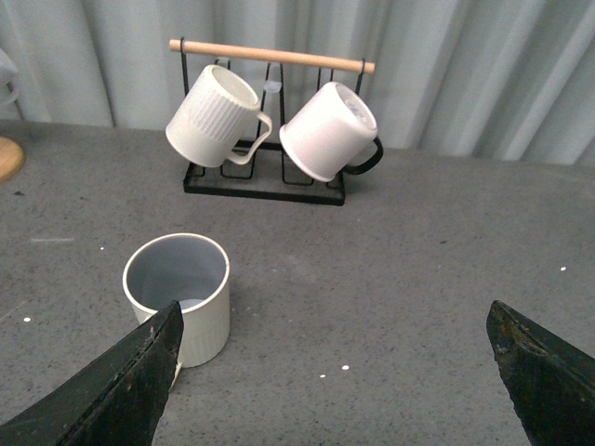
From where this photo was taken, how far away is the spot at pixel 361,305 (centimeters)? Answer: Approximately 40.4 cm.
What's the distance to the spot at pixel 462,376 from the camera position (centimeters)? Answer: Approximately 35.4 cm.
Looking from the camera, how much further away is the spot at pixel 512,79 than the spot at pixel 479,321 (centimeters)? Answer: Close to 20.0 cm.
Could you estimate how far the spot at pixel 227,369 is from the camera (centimeters)? Answer: Somewhere near 33.7 cm.
Tell me the distance from the viewpoint to the spot at pixel 75,328. Give it in centimeters. Answer: Estimated at 34.7 cm.
Is the gap between the camera and the spot at pixel 191,82 smaller than 100 cm? Answer: Yes
What's the distance between the spot at pixel 462,376 and the spot at pixel 191,82 (centimeters)? Answer: My estimate is 47.6 cm.
